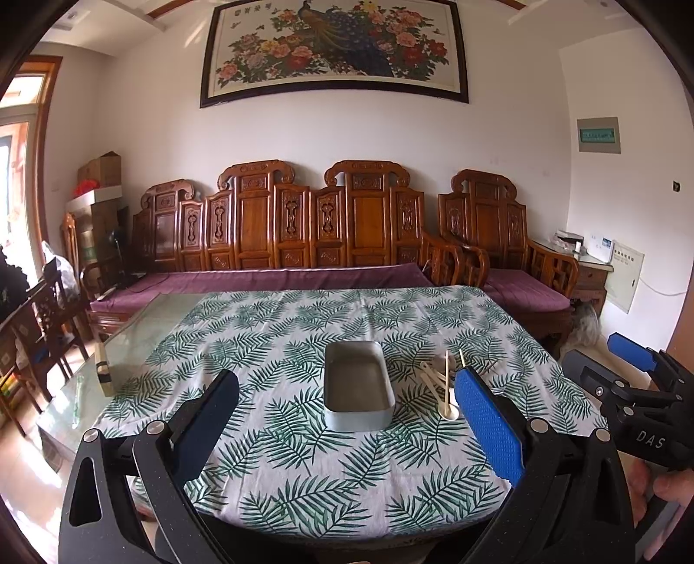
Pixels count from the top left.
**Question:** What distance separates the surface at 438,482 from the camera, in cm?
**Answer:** The surface at 438,482 sits about 31.8 centimetres away.

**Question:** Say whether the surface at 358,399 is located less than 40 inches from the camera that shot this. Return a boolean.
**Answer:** true

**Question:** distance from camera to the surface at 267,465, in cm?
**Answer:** About 35.0 centimetres.

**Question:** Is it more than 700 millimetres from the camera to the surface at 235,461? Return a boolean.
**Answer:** false

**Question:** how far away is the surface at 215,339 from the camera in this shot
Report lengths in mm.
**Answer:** I'd estimate 682 millimetres.

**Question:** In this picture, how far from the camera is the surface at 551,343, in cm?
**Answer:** It's roughly 120.4 centimetres from the lens.

